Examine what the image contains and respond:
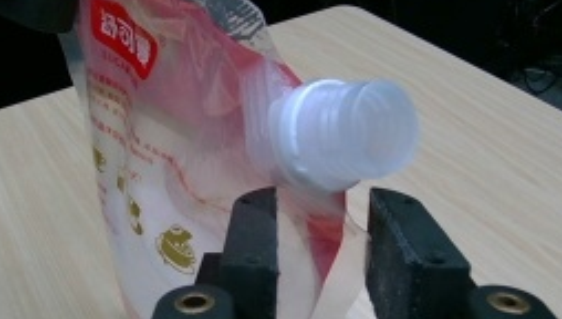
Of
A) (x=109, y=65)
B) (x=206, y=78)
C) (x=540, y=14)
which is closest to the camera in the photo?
(x=206, y=78)

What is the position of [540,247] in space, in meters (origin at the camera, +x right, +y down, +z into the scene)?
(0.179, 0.060, 0.327)

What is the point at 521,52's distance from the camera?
1642mm

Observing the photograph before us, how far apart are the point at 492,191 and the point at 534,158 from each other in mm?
64

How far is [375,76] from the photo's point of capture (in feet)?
1.62

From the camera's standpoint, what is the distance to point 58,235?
32.3 cm

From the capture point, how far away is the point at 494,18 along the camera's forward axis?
1448mm

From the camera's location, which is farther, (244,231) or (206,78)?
(206,78)

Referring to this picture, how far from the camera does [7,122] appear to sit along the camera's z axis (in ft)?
1.37

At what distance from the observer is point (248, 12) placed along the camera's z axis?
12.2 cm

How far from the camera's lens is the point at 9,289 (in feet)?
0.95

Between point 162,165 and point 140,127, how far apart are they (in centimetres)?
1.4

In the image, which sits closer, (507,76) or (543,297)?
(543,297)

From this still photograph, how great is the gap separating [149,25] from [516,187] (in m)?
0.33

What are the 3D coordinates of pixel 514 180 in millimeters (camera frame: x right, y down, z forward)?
(184, 17, 379)

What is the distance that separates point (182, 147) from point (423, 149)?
0.974 feet

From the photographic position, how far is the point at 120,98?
155mm
